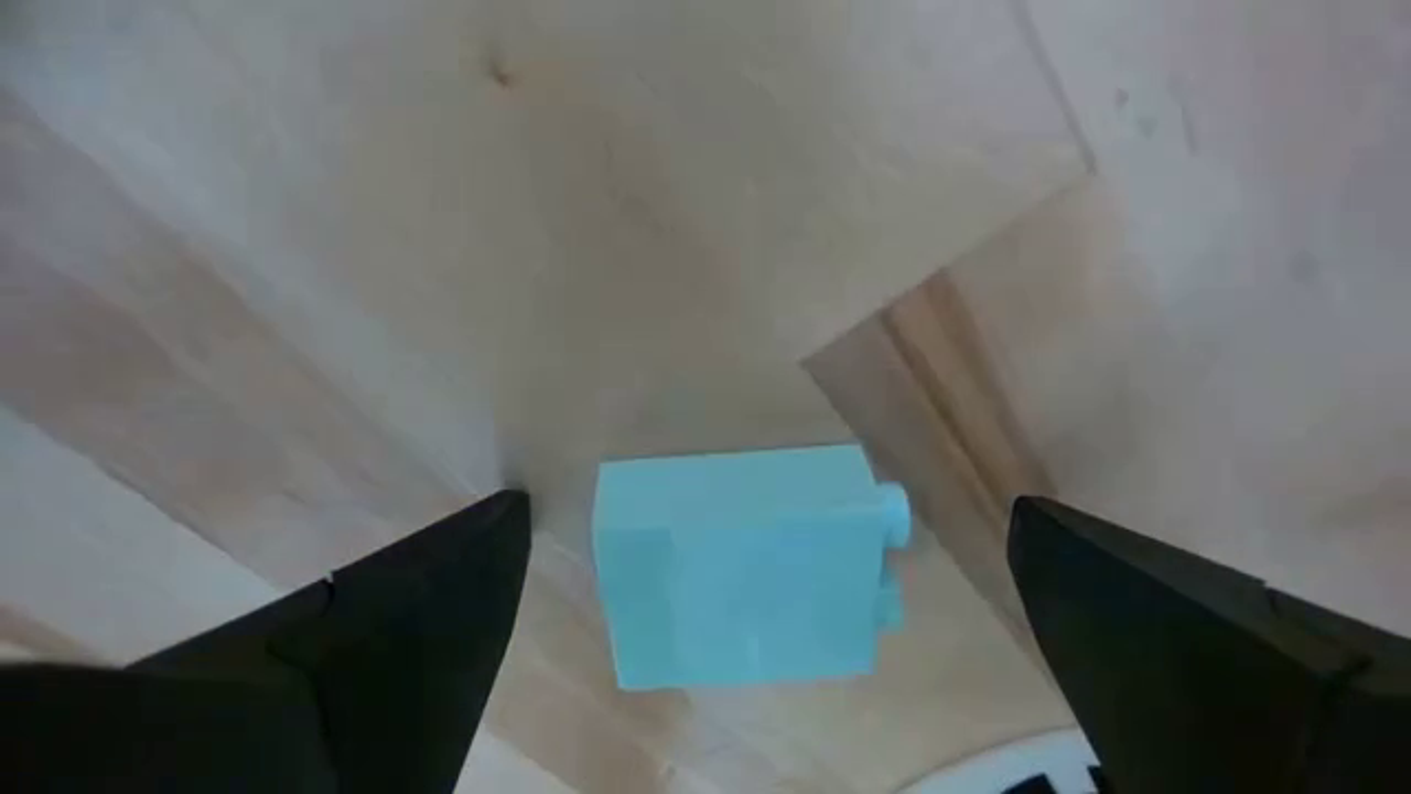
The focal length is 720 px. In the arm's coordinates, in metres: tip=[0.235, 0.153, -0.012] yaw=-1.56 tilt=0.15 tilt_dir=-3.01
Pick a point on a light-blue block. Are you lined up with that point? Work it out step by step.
Light-blue block: pixel (746, 537)
Going straight down, the gripper lands at: (774, 521)
Gap right in the picture ~ -0.006 m
Gap up in the picture ~ 0.007 m (measured in the arm's xy plane; from this camera angle, the point appears below the landing spot)
Picture right, in the arm's axes = (cos(yaw), sin(yaw)) = (cos(-1.56), sin(-1.56)) = (0.011, -1.000)
Picture up, in the arm's axes = (-sin(yaw), cos(yaw)) = (1.000, 0.011)
Move = gap right * picture right + gap up * picture up = -0.006 * (0.011, -1.000) + 0.007 * (1.000, 0.011) = (0.007, 0.006) m
Target = tip + move = (0.235, 0.153) + (0.007, 0.006) = (0.242, 0.159) m
Length of the move = sqrt(0.007**2 + 0.006**2) = 0.009 m
Lined up (within 0.02 m)? 0.009 < 0.02, so yes
